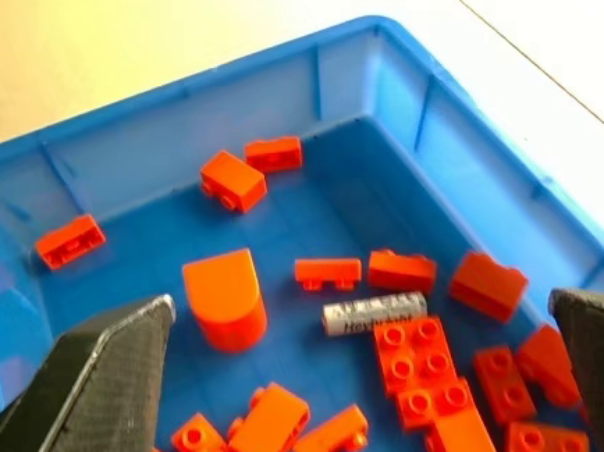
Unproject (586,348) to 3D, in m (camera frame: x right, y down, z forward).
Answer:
(0.046, 0.020, 0.087)

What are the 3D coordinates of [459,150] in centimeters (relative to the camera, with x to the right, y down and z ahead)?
(7.3, -3.5, 25.7)

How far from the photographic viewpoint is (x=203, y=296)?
22.7 centimetres

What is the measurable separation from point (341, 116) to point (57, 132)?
0.496 feet

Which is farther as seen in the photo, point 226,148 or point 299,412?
point 226,148

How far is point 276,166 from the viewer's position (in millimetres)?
302

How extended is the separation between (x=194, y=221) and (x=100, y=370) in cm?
22.3

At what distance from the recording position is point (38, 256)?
27.5 cm

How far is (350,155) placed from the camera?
308mm

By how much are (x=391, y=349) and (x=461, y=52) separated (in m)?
0.21

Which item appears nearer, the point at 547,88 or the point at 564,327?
the point at 564,327

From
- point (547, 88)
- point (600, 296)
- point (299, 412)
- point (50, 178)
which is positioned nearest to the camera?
point (600, 296)

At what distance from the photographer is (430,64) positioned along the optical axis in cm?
26.2

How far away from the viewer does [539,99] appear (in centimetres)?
32.6

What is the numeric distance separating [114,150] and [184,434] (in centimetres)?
13.8

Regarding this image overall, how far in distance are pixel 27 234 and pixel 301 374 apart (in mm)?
151

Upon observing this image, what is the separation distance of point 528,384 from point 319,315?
0.310 ft

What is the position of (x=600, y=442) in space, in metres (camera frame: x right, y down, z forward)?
(0.047, 0.034, 0.083)

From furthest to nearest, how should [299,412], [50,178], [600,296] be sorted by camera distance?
[50,178] > [299,412] > [600,296]

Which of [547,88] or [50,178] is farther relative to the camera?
[547,88]

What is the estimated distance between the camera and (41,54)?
391 mm

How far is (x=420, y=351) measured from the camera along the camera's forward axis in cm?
23.0

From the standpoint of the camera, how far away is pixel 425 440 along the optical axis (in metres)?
0.21
